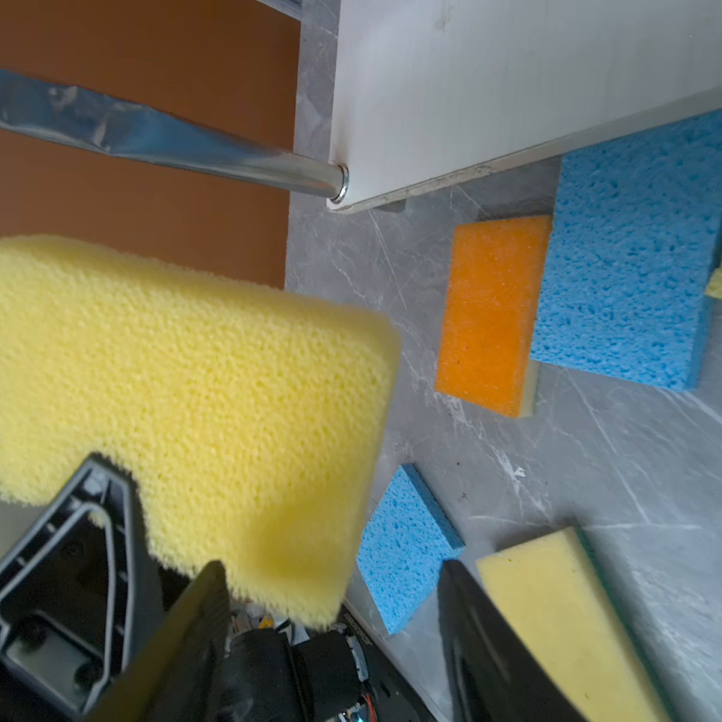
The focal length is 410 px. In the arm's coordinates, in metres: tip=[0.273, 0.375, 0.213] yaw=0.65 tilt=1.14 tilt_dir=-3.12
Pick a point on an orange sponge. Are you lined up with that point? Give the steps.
Orange sponge: at (491, 313)
Going straight down, the gripper lands at: (328, 580)
Gap right in the image ≈ -0.088 m (measured in the arm's xy plane; from this camera angle, the point appears right of the landing spot)
Gap up in the image ≈ 0.087 m
Image right, in the arm's axes = (cos(yaw), sin(yaw)) = (cos(0.65), sin(0.65)) = (0.796, 0.605)
Image up, in the arm's axes = (-sin(yaw), cos(yaw)) = (-0.605, 0.796)
Move = gap right × image right + gap up × image up = -0.088 × (0.796, 0.605) + 0.087 × (-0.605, 0.796) = (-0.123, 0.016) m
New position = tip + move = (0.273, 0.375) + (-0.123, 0.016) = (0.150, 0.391) m
Distance to move = √((-0.123)² + 0.016²) = 0.124 m
Lined up (within 0.02 m)? 0.124 ≥ 0.02, so no
